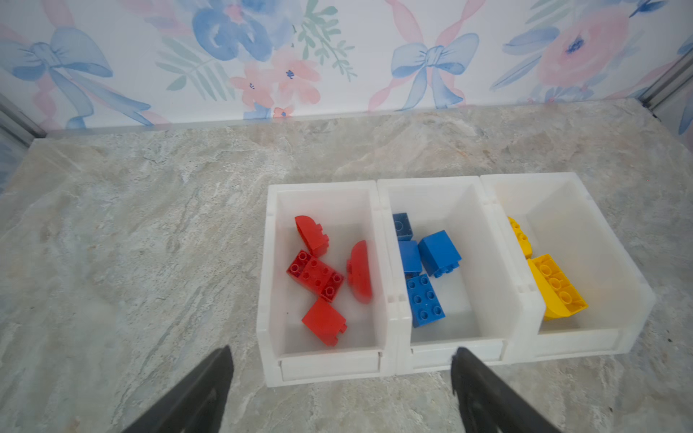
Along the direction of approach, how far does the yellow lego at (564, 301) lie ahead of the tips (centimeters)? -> about 14.7 cm
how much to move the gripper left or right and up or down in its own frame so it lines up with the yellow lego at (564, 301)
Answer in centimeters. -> right by 26.0 cm, down by 11.4 cm
